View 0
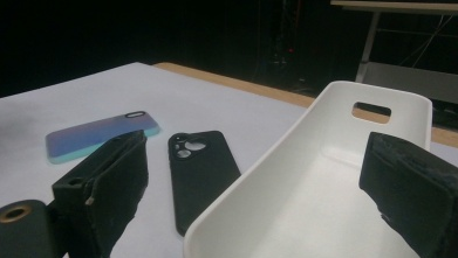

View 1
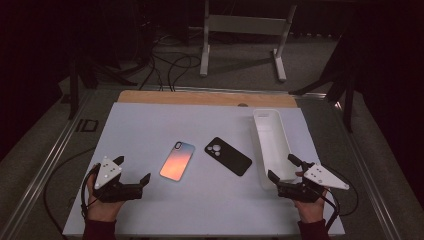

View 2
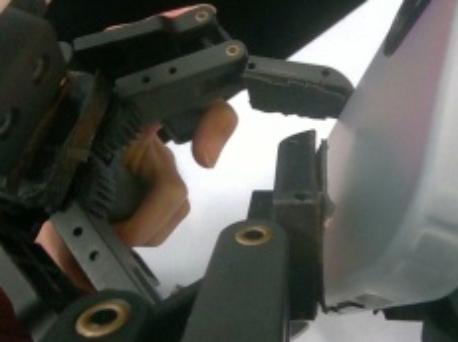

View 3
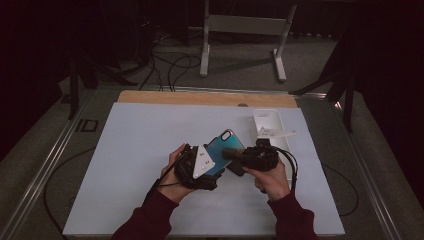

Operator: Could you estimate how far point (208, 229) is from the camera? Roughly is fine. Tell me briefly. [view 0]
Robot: I'd estimate 5 inches.
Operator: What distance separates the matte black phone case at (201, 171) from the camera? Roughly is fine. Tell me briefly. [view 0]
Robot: 11 inches from the camera.
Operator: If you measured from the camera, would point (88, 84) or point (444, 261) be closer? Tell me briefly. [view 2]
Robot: It looks like point (444, 261) is nearer.
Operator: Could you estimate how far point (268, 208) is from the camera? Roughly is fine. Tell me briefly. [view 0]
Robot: Roughly 8 inches.
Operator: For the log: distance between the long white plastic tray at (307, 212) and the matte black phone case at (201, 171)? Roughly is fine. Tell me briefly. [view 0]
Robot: Just about 5 inches.
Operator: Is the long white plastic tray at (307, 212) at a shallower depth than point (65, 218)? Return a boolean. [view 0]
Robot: False
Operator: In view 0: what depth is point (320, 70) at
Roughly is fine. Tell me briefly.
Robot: About 74 inches.
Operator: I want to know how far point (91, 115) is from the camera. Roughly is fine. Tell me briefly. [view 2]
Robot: It's about 6 inches away.
